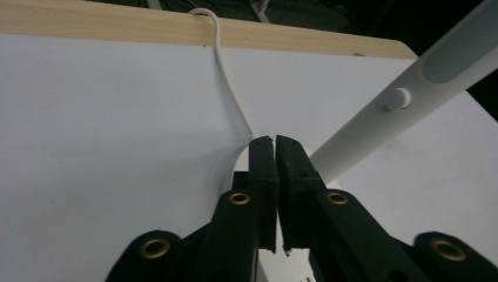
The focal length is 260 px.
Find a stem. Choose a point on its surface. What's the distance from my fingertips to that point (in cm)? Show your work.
Where the fingertips would meet: pixel (272, 155), depth ≈ 11.2 cm
Stem: pixel (376, 126), depth ≈ 12.4 cm
Forward = object depth − fingertip depth = 12.4 − 11.2 = 1.2 cm
Right of the fingertips ≈ 5.2 cm
Down from the fingertips ≈ -1.4 cm
Total distance = √(forward² + right² + down²) = √(1.2² + 5.2² + (-1.4)²) = 5.5 cm
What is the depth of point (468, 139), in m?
0.443
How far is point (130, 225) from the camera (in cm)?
17.1
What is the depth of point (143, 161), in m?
0.198
